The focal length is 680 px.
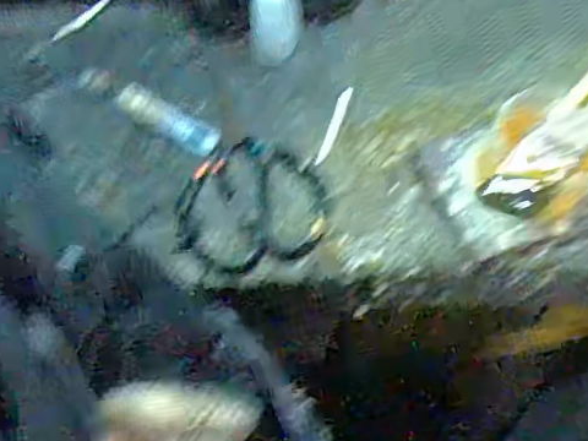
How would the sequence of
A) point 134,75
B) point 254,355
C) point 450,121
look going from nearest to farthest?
point 254,355 < point 450,121 < point 134,75

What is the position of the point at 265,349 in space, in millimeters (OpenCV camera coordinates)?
(-18, 80, 421)

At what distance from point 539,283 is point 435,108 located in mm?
140

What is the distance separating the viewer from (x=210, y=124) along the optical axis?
507 millimetres

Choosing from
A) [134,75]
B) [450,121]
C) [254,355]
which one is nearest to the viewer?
[254,355]

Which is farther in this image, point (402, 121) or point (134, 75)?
point (134, 75)

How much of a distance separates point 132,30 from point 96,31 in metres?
0.03

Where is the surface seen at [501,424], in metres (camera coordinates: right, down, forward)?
(0.133, 0.131, 0.442)

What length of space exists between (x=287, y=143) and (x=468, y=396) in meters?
0.21

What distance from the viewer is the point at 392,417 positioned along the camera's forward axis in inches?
16.80

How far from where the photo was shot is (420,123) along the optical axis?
483 mm

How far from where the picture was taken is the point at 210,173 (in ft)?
1.57

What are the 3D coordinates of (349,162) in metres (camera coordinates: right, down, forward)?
(0.039, -0.041, 0.477)

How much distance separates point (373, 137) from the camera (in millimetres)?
486

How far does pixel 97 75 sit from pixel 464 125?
0.28 m

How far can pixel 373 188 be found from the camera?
1.509ft

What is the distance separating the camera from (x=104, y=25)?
1.873ft

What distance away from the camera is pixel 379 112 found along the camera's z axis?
0.50 m

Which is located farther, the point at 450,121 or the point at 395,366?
the point at 450,121

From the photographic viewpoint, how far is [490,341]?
1.456 ft

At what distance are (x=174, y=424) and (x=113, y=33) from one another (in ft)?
1.35

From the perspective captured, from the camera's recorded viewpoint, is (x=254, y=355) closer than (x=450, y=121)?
Yes

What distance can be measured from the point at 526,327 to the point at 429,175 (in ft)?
0.38
